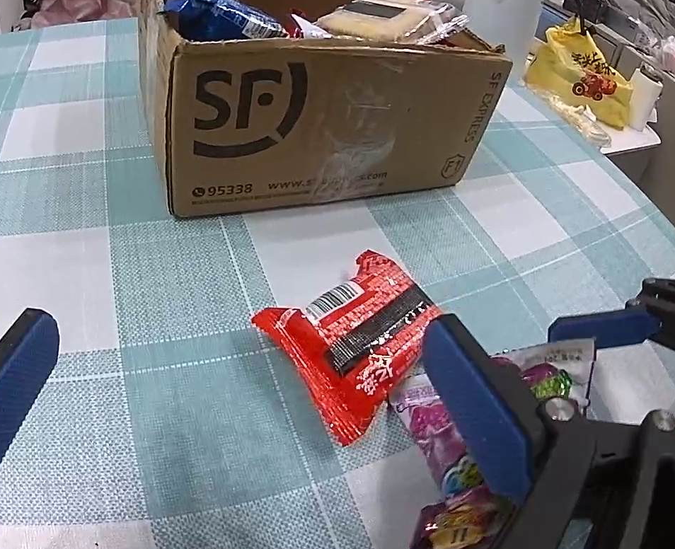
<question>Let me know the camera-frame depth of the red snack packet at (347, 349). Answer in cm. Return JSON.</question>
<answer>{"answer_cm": 20.7}</answer>
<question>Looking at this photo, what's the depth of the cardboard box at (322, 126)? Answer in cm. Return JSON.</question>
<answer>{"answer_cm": 26.0}</answer>
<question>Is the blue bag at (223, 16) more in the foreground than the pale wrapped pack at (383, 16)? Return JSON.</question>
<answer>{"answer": true}</answer>
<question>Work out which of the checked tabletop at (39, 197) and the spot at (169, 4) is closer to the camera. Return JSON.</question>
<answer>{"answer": "spot at (169, 4)"}</answer>
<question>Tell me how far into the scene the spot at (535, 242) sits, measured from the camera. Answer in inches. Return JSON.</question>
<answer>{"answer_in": 13.8}</answer>
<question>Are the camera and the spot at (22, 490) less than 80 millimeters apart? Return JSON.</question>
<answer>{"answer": false}</answer>
